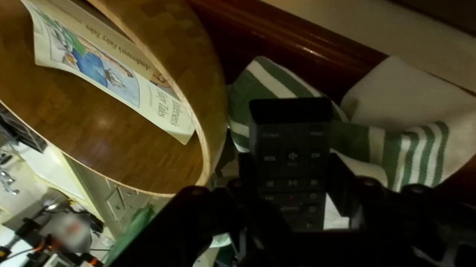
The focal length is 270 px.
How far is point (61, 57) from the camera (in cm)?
29.9
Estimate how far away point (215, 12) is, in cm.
27.3
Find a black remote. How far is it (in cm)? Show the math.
Position in the image: (290, 125)
Edge pixels: (255, 164), (326, 164)
Apparent size = 326 - 255 = 71 px
Actual size ≈ 4.1 cm
Distance from the camera = focal length * actual size / apparent size = 270 * 4.1 / 71 = 15.6 cm
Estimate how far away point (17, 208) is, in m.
1.574
